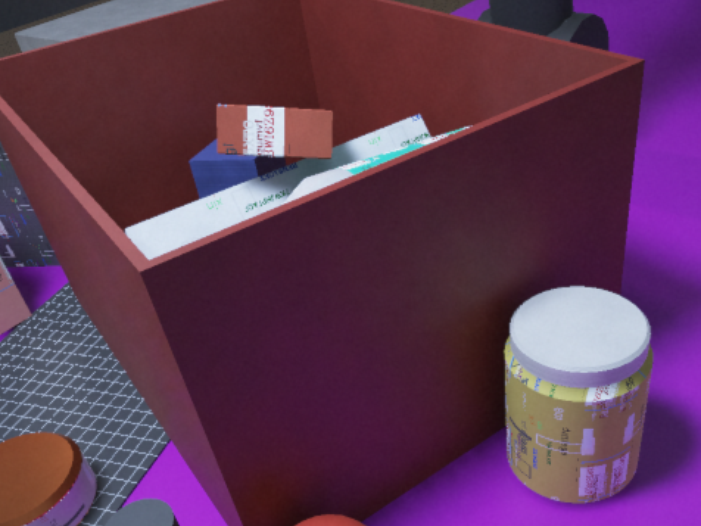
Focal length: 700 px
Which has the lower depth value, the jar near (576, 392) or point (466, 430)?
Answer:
the jar near (576, 392)
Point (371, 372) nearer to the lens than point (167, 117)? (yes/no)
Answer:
yes
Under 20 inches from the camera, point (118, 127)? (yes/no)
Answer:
no
